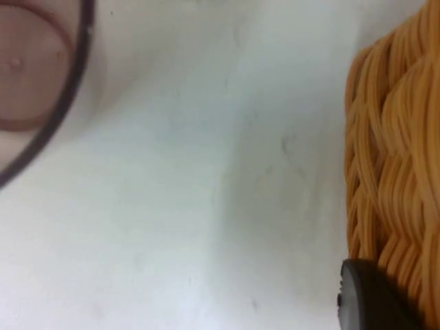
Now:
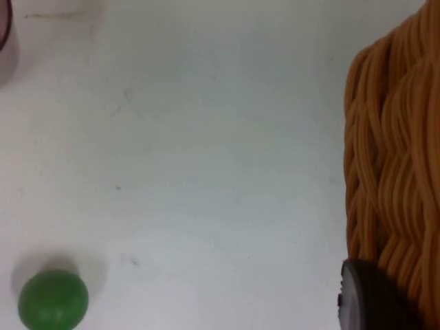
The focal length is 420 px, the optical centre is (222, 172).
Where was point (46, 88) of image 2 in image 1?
[143, 134]
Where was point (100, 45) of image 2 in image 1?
[242, 54]
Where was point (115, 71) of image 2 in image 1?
[264, 103]
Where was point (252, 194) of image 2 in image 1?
out of view
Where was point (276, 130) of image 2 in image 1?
out of view
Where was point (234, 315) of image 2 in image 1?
out of view
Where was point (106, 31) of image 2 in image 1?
[255, 27]
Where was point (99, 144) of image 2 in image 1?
[226, 235]
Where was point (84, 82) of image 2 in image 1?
[210, 122]
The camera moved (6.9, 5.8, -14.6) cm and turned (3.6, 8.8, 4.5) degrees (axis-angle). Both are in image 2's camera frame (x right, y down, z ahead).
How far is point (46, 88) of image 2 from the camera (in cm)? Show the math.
Match in image 1: (143, 134)
Lens distortion: small
Without the rotation = (143, 134) rotated by (-3.6, -8.8, -4.5) degrees = (72, 169)
Shift in y = 169 - 88 = 81 px
Pixels from centre = 169 - 172 = -3 px
Depth = (focal length * move down - pixels from centre * move ahead) / shift = (420 * 5.8 - (-3) * (-14.6)) / 81 = (2436 - 43.8) / 81 = 2392.2 / 81 = 29.5 cm
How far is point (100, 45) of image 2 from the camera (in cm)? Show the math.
Match in image 1: (242, 54)
Lens distortion: small
Without the rotation = (242, 54) rotated by (-3.6, -8.8, -4.5) degrees = (169, 83)
Shift in x = 169 - 100 = 69 px
Pixels from centre = 169 - 222 = -53 px
Depth = (focal length * move right - pixels from centre * move ahead) / shift = (420 * 6.9 - (-53) * (-14.6)) / 69 = (2898 - 773.8) / 69 = 2124.2 / 69 = 30.8 cm
